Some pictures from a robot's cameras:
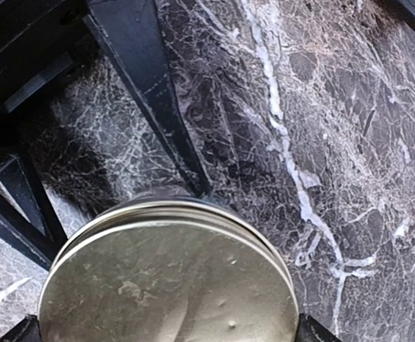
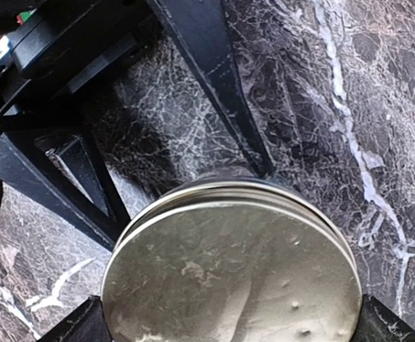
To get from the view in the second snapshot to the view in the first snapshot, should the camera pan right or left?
right
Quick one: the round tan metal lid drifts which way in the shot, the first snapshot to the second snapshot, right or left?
right
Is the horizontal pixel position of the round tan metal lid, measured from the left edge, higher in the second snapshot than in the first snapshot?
yes
